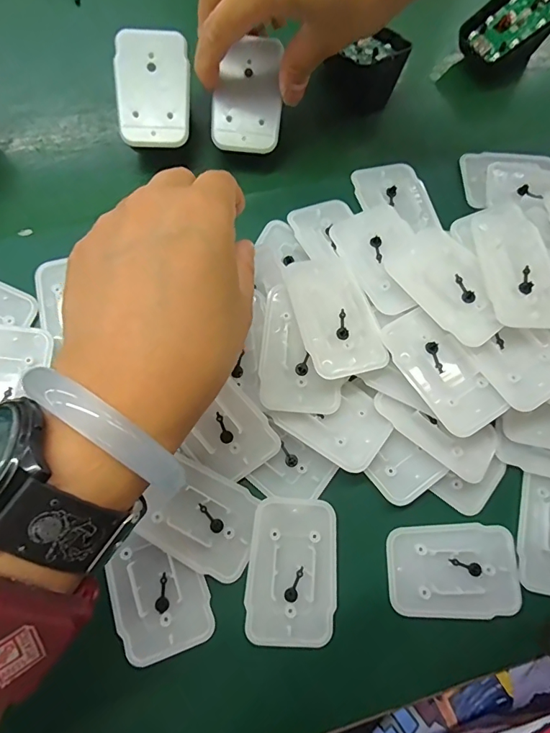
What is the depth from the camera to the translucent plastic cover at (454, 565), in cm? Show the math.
Opposite edges: (387, 571), (518, 571)
True span across the line of sight ≈ 6.8 cm
Span in the image = 518 - 387 = 131 px
Focal length ≈ 440 px
Depth = focal length * true span / span in the image = 440 * 6.8 / 131 = 22.8 cm
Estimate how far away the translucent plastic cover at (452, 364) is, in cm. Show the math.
Opposite edges: (396, 318), (484, 426)
True span across the line of sight ≈ 7.2 cm
Span in the image = sqrt((484 - 396)^2 + (426 - 318)^2) = 139 px
Depth = focal length * true span / span in the image = 440 * 7.2 / 139 = 22.8 cm
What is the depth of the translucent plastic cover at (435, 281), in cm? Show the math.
Opposite edges: (406, 237), (496, 333)
True span across the line of sight ≈ 7.0 cm
Span in the image = sqrt((496 - 406)^2 + (333 - 237)^2) = 132 px
Depth = focal length * true span / span in the image = 440 * 7.0 / 132 = 23.3 cm
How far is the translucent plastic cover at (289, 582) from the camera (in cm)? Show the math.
Opposite edges: (296, 499), (288, 648)
True span across the line of sight ≈ 7.5 cm
Span in the image = sqrt((296 - 288)^2 + (648 - 499)^2) = 149 px
Depth = focal length * true span / span in the image = 440 * 7.5 / 149 = 22.1 cm
